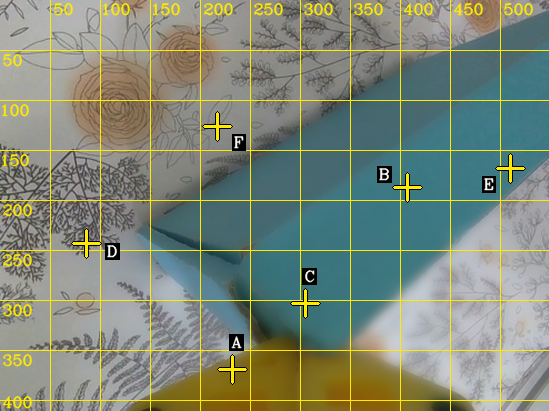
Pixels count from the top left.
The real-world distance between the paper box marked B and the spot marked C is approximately 3.9 centimetres.
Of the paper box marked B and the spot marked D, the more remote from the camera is the spot marked D.
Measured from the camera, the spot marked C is 9.0 centimetres away.
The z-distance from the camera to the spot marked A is 7.7 centimetres.
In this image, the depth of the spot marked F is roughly 22.3 centimetres.
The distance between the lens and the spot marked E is 11.3 centimetres.
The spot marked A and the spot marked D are 14.5 centimetres apart.
